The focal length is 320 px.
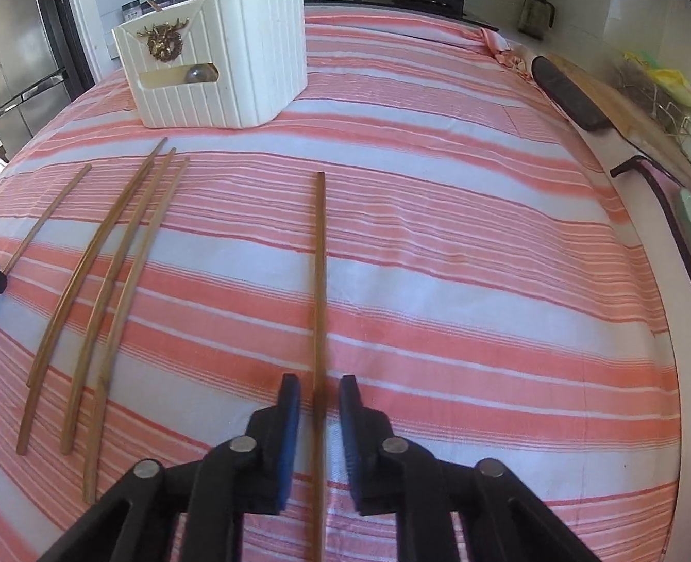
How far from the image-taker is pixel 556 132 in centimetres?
27.7

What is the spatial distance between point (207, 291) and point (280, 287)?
3.8cm

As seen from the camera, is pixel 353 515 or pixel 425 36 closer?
pixel 353 515

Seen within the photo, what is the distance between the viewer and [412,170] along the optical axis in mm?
213

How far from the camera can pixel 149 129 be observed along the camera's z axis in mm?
255

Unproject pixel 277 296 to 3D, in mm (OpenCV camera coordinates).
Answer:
(-33, 8, 152)

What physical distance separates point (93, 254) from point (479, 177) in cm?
28.0

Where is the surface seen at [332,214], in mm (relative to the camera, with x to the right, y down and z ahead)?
(-7, -39, 185)

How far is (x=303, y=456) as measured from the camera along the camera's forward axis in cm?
11.1

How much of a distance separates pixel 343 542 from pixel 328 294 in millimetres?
113

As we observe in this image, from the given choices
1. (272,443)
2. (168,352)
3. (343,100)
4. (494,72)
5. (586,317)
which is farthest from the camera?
(494,72)

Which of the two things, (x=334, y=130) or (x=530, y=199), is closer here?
(x=530, y=199)

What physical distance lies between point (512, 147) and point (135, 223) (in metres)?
0.31

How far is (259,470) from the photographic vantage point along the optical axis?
6.5cm

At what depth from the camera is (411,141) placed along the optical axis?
0.24m

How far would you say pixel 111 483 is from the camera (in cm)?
9.1

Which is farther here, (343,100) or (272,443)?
(343,100)

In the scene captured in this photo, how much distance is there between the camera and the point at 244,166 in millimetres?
207

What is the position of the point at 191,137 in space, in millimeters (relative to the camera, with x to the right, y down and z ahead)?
(-133, -130, 236)

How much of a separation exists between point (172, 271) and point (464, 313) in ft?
0.52

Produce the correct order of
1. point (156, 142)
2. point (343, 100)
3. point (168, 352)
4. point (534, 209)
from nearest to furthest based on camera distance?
1. point (168, 352)
2. point (534, 209)
3. point (156, 142)
4. point (343, 100)

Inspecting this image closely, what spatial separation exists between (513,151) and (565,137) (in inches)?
4.74

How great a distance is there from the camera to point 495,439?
11.6 cm
